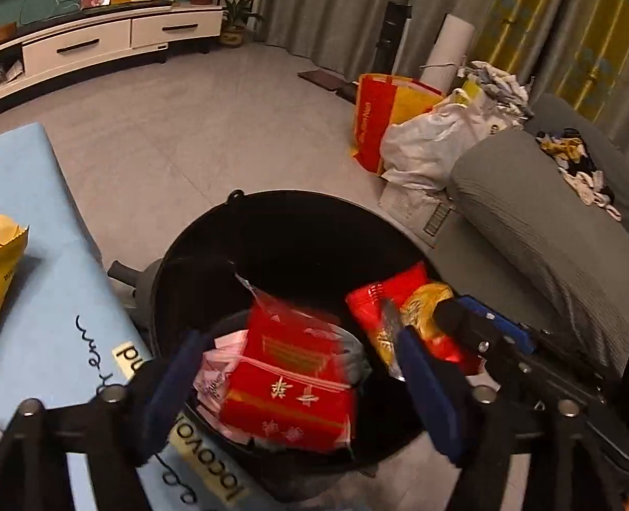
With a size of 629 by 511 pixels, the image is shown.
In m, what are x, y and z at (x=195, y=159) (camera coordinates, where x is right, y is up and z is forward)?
(-0.380, 0.307, 0.941)

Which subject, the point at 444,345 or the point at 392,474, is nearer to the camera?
the point at 444,345

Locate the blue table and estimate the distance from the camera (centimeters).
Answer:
(51, 205), 20.0 centimeters

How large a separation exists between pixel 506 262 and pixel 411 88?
71.3cm

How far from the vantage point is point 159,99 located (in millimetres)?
1168

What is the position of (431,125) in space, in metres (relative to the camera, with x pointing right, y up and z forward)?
(0.318, 0.344, 0.762)

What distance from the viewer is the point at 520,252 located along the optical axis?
0.495 metres

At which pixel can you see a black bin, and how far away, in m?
(289, 237), 0.289 m

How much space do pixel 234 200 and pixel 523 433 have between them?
23.2 centimetres

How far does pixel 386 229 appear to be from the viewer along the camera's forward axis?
0.280 meters

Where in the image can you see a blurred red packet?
[289, 376]

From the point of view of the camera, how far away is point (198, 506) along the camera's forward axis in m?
0.115

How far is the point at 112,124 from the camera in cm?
97.5

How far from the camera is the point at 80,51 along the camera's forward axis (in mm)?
1003

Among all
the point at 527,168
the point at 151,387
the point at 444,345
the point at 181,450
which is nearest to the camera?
the point at 151,387

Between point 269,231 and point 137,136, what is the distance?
3.250ft

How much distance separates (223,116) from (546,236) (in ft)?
3.890

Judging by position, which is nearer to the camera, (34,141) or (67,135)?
(34,141)

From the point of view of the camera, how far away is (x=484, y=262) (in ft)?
2.004

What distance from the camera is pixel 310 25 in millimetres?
1822
